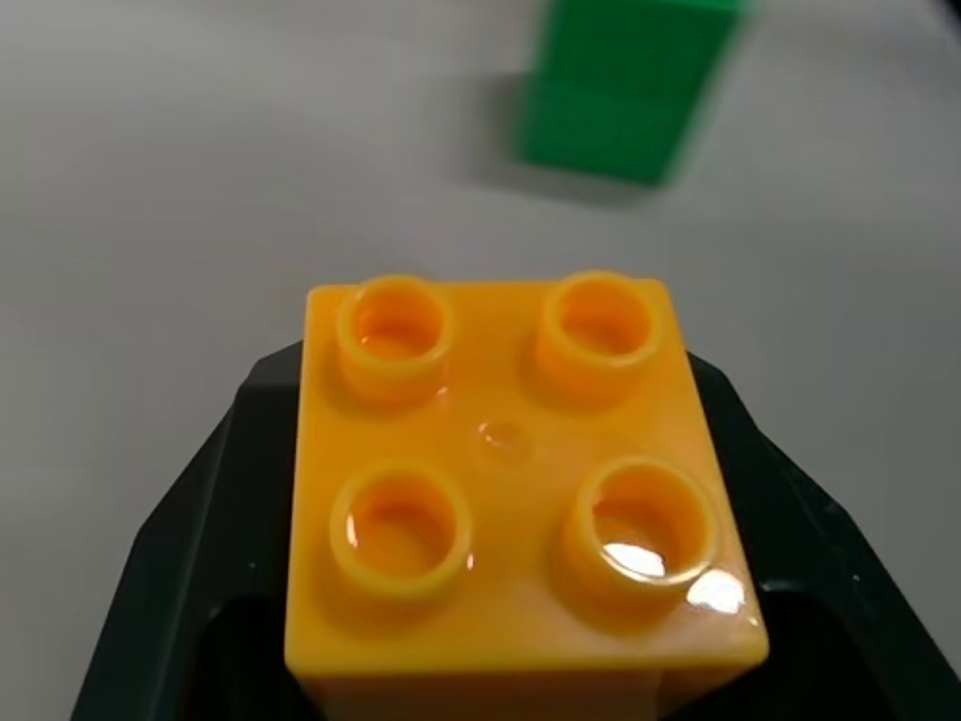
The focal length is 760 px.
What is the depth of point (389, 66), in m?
0.16
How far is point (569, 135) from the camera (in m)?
0.14
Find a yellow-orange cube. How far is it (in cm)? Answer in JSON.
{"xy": [516, 498], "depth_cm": 6.1}
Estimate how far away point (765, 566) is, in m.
0.06
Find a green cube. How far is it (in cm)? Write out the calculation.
Location: (627, 37)
Edge pixels: (544, 19), (723, 54)
Size in the image = √((723 − 544)² + (54 − 19)²) = 182 px
Physical size ≈ 2.9 cm
Depth = focal length × physical size ÷ size in the image = 760 × 2.9 ÷ 182 = 12.1 cm
